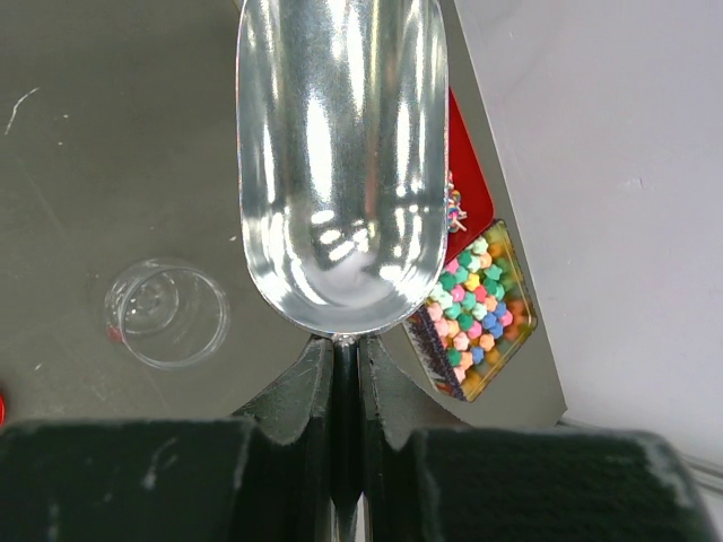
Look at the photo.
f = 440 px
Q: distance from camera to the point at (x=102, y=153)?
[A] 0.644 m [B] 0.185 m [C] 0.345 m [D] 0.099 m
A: C
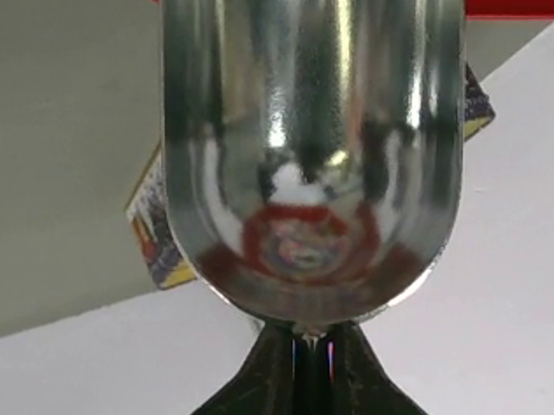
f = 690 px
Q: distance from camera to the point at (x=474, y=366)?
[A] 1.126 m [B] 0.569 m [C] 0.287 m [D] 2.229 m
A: B
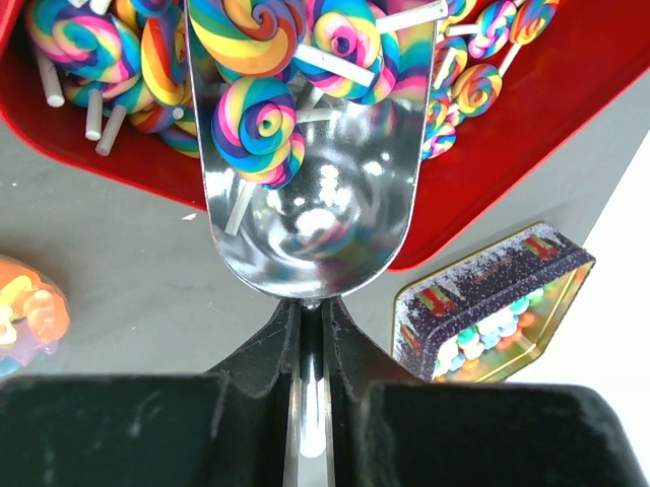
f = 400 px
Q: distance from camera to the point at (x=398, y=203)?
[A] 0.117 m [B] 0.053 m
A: A
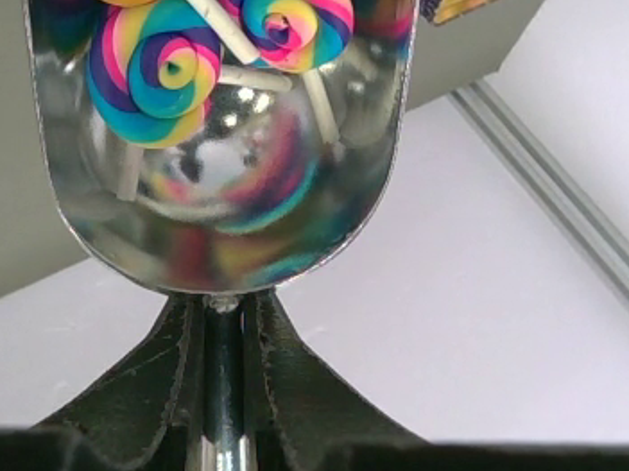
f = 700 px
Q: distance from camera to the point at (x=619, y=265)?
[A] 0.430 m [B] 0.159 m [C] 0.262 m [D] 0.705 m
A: D
